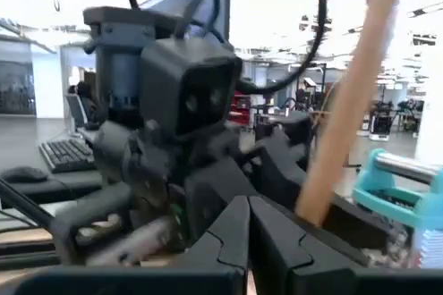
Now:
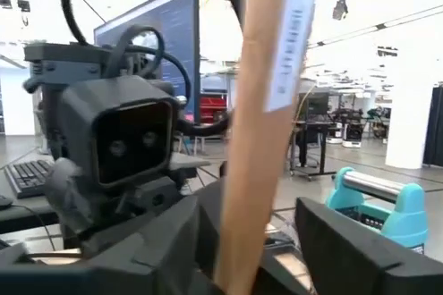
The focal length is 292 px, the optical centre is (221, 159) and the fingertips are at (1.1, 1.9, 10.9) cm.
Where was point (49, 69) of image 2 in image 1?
[108, 30]
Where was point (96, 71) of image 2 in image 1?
[151, 35]
